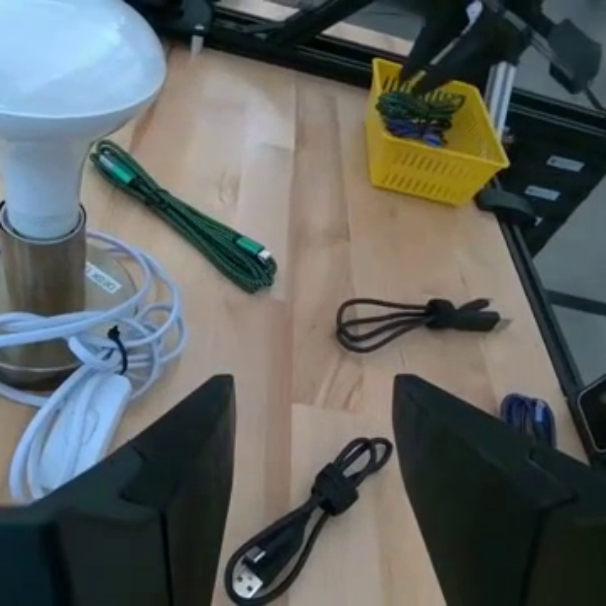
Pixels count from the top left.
How far should I advance the hand so its fingertips are level with the lamp located at (37, 69)? Tell me briefly.
4.0 in more.

Which way and how far, horizontally and vertically, to line the fingers up with the yellow basket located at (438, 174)? Tell me briefly.
About 5.3 in right and 0.1 in up.

Do we move right or left to line up with the lamp located at (37, 69)? Tell me briefly.
Pretty sure it's left.

